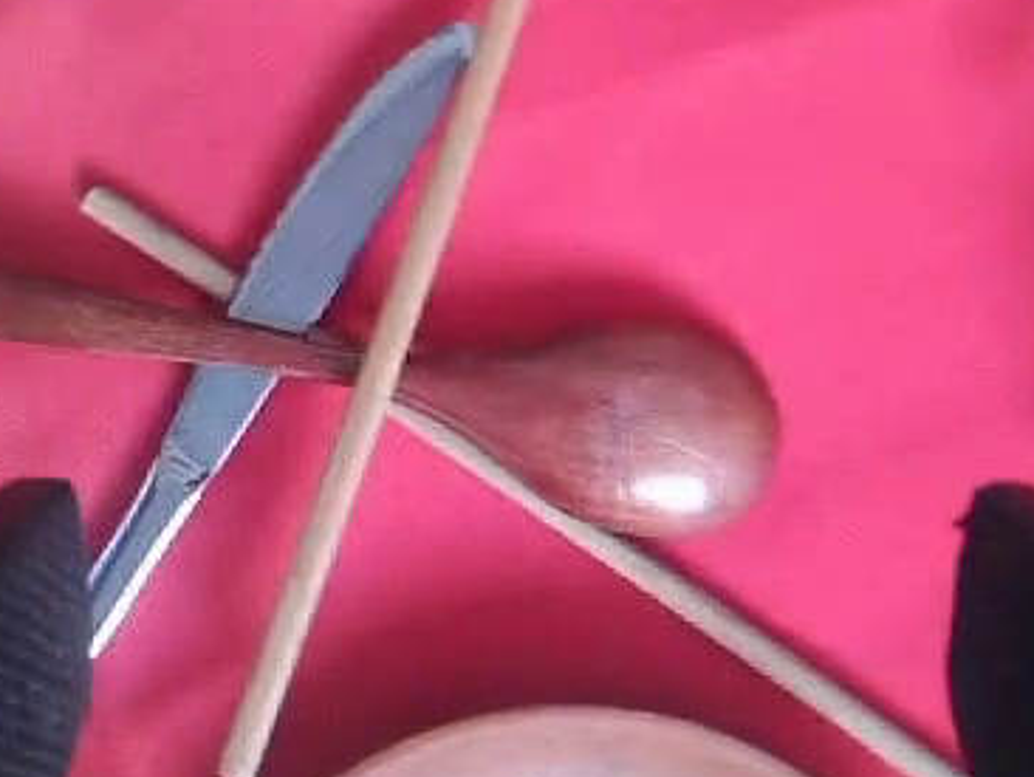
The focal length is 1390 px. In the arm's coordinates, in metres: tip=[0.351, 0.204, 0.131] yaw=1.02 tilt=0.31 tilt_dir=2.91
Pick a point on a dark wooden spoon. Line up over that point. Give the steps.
Dark wooden spoon: at (645, 428)
Spot straight below the gripper: (573, 322)
Offset right in the image ≈ 0.014 m
Offset up in the image ≈ -0.016 m
Image right, in the arm's axes = (cos(yaw), sin(yaw)) = (cos(1.02), sin(1.02)) = (0.523, 0.852)
Image up, in the arm's axes = (-sin(yaw), cos(yaw)) = (-0.852, 0.523)
Move = offset right × image right + offset up × image up = 0.014 × (0.523, 0.852) + (-0.016) × (-0.852, 0.523) = (0.021, 0.004) m
New position = tip + move = (0.351, 0.204) + (0.021, 0.004) = (0.372, 0.208) m
Length of the move = √(0.021² + 0.004²) = 0.021 m
Lined up to begin with (within 0.02 m)? 0.021 ≥ 0.02, so no
